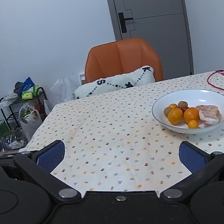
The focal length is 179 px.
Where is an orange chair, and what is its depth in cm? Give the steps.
Pixel: (123, 58)
Endpoints: (86, 60), (159, 59)
Apparent size = √((159 − 86)² + (60 − 59)²) = 73 px
Real size ≈ 45.6 cm
Depth = focal length × real size ÷ apparent size = 179 × 45.6 ÷ 73 = 111.8 cm
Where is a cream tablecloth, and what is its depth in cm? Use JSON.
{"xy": [111, 133], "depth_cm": 46.4}
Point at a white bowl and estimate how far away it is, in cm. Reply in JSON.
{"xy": [221, 98], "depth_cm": 43.3}
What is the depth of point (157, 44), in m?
2.008
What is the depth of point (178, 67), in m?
2.133
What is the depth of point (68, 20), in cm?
185.1
